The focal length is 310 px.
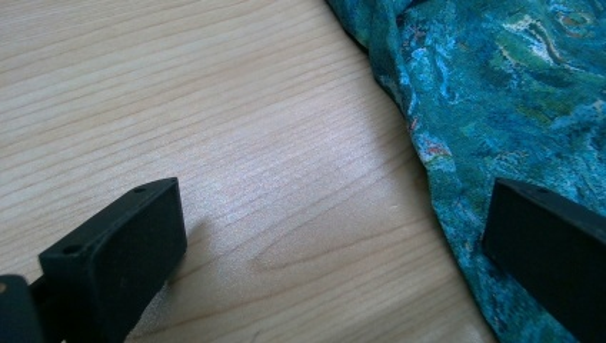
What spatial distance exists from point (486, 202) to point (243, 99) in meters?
0.095

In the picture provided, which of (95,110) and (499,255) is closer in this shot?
(499,255)

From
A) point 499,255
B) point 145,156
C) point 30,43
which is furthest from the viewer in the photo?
point 30,43

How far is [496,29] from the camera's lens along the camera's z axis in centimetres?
13.2

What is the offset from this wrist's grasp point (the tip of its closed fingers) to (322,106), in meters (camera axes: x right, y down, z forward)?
(-0.002, -0.033, 0.008)

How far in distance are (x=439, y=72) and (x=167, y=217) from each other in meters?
0.114

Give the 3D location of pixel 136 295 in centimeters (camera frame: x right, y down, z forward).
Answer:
(-3.5, 2.6, 6.4)

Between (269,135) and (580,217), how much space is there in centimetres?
9.0

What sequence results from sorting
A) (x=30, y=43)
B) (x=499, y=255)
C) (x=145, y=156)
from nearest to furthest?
1. (x=499, y=255)
2. (x=145, y=156)
3. (x=30, y=43)

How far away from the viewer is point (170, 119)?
11.7cm

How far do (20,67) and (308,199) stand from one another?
132mm

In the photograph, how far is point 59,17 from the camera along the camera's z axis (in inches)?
5.60

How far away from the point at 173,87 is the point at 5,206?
6.8 centimetres

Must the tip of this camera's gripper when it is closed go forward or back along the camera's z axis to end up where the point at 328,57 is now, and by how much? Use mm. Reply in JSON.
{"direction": "forward", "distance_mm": 19}

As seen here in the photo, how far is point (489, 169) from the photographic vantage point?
0.351 ft

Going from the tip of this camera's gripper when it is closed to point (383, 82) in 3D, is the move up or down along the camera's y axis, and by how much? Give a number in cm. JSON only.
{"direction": "up", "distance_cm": 4.3}

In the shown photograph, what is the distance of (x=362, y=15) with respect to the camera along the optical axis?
0.126 metres

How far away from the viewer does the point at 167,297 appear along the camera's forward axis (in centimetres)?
8.9

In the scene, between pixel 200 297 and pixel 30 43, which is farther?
pixel 30 43

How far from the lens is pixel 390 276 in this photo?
0.093 meters

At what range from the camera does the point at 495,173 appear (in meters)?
0.106

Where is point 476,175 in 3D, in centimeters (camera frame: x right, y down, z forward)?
(5.9, 0.1, 10.6)

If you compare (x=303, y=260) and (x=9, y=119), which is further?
(x=9, y=119)

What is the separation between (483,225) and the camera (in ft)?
0.323

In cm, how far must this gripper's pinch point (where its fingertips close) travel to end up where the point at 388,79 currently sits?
4.8

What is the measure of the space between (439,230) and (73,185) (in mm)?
123

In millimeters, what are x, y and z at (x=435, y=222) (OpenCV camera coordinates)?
(43, 16, 101)
